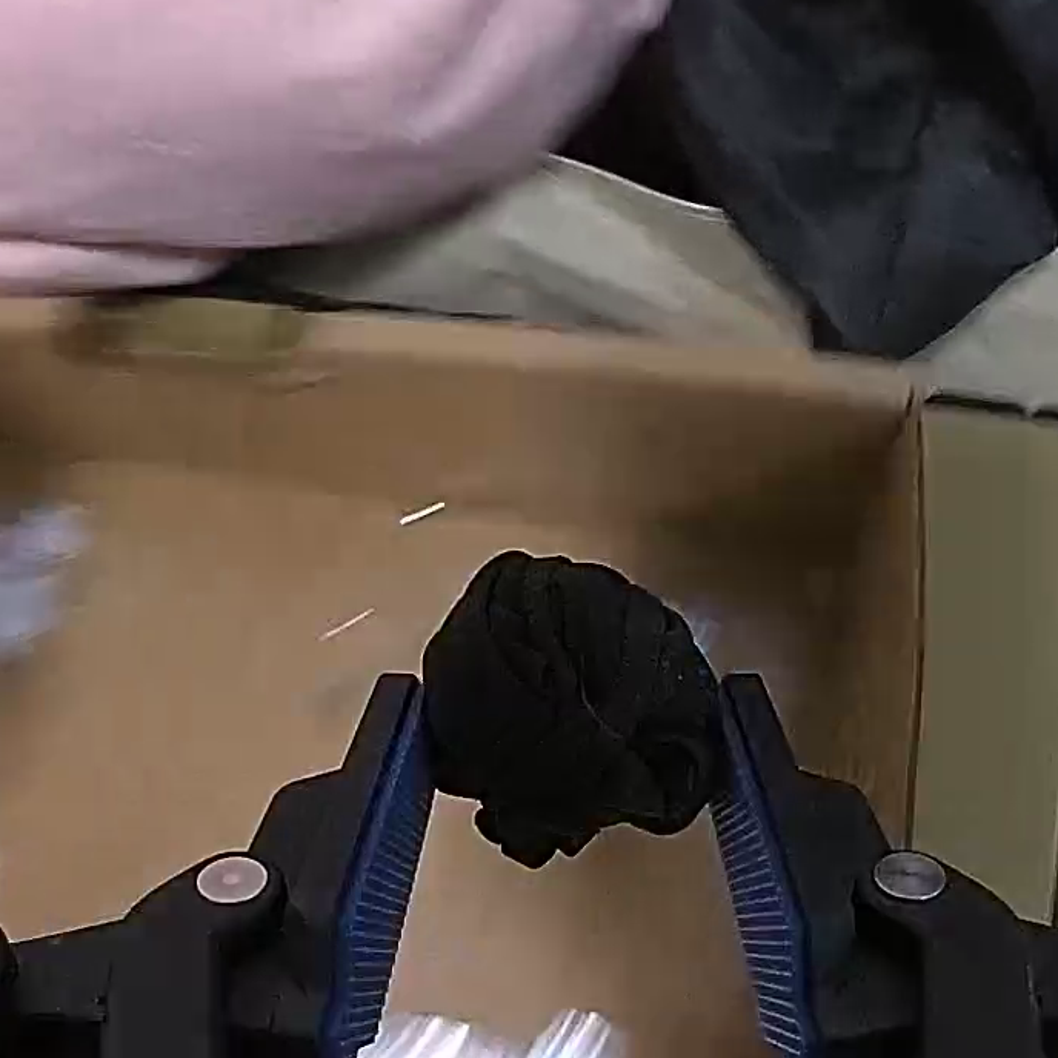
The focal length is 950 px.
Width-wise, the black scrunchie comes in at 0.04 m.
Depth comparison of the black scrunchie and the shallow cardboard box near column 291, row 491: the farther is the shallow cardboard box.
